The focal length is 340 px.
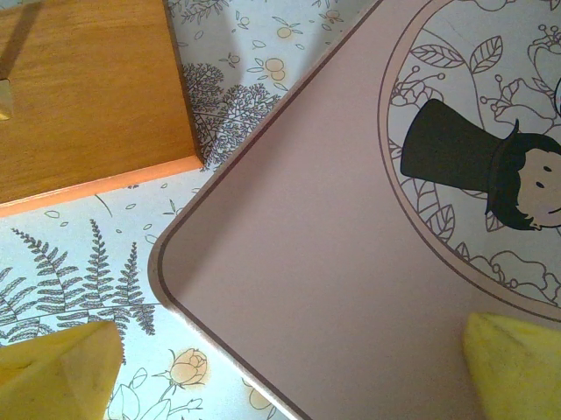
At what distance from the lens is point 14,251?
0.606 ft

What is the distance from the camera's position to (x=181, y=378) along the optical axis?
0.170 metres

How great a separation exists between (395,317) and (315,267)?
0.084 ft

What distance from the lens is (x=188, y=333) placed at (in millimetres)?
175

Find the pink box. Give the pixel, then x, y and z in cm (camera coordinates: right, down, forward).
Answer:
(351, 262), at (1.9, 1.5, 9.6)

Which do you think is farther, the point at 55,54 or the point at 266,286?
the point at 55,54

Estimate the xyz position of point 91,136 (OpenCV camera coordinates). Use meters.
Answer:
(-0.103, -0.040, 0.181)

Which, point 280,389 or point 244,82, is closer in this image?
point 280,389

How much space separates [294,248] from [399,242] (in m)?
0.030

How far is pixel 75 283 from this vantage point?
181 mm

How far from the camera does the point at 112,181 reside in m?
0.182

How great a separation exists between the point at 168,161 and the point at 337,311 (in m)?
0.125

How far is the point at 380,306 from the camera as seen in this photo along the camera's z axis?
9.3cm

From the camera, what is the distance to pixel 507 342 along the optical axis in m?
0.075

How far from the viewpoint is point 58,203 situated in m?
0.189

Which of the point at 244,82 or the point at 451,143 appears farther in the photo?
the point at 244,82

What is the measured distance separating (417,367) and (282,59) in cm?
18.4

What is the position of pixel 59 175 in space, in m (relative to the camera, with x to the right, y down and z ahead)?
(-0.117, -0.018, 0.177)
